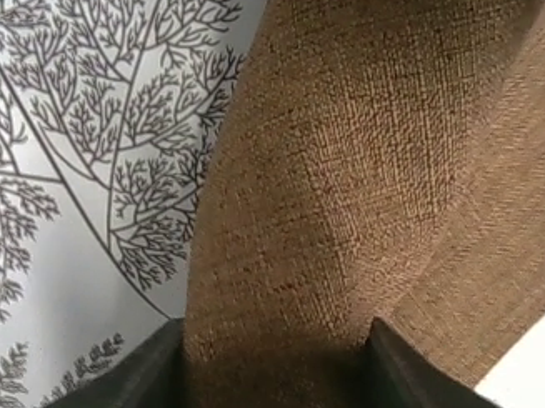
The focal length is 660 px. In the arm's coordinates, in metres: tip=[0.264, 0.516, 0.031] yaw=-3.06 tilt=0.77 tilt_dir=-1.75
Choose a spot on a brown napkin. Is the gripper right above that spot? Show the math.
Brown napkin: pixel (410, 174)
Going straight down, the gripper lands at: (274, 333)
Gap right in the picture ≈ 0.020 m
Gap up in the picture ≈ 0.035 m
Picture right, in the arm's axes = (cos(yaw), sin(yaw)) = (cos(-3.06), sin(-3.06)) = (-0.997, -0.082)
Picture up, in the arm's axes = (-sin(yaw), cos(yaw)) = (0.082, -0.997)
Move = gap right × picture right + gap up × picture up = 0.020 × (-0.997, -0.082) + 0.035 × (0.082, -0.997) = (-0.017, -0.037) m
New position = tip + move = (0.264, 0.516) + (-0.017, -0.037) = (0.247, 0.479) m
Distance to move = √((-0.017)² + (-0.037)²) = 0.041 m
Lined up (within 0.02 m)? 0.041 ≥ 0.02, so no
